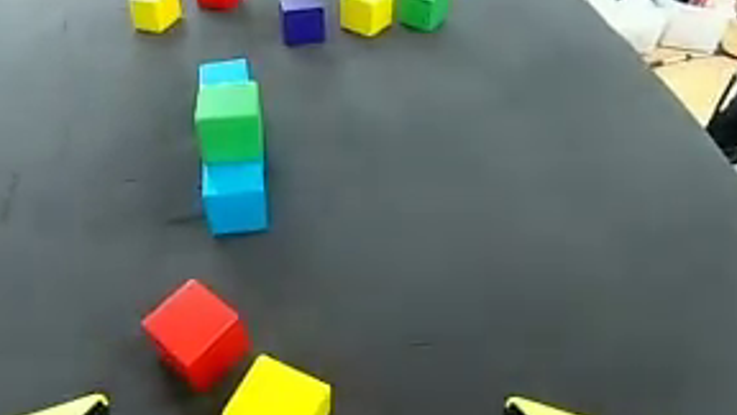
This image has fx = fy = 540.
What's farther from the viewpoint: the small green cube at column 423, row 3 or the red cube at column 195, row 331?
the small green cube
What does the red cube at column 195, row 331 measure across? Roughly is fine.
35 mm
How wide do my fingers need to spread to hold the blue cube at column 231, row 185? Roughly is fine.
31 mm
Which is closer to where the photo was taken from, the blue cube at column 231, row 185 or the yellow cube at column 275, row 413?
the yellow cube
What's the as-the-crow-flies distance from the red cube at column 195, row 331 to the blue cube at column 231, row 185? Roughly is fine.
80 mm
